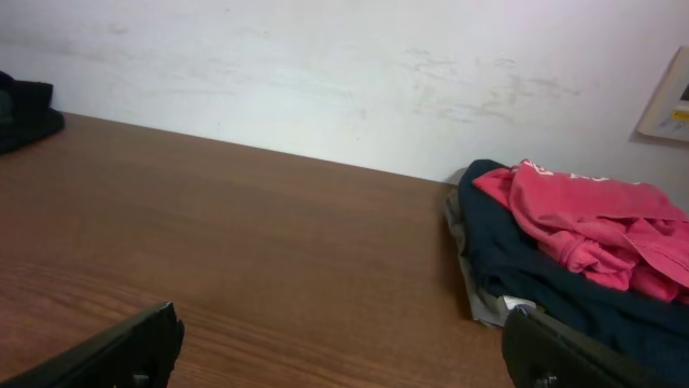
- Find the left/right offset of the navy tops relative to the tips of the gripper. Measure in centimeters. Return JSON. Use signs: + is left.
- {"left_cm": -16.2}
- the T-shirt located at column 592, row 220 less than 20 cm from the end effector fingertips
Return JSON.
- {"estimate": false}
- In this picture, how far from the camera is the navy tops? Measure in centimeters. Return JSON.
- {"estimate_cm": 32.3}
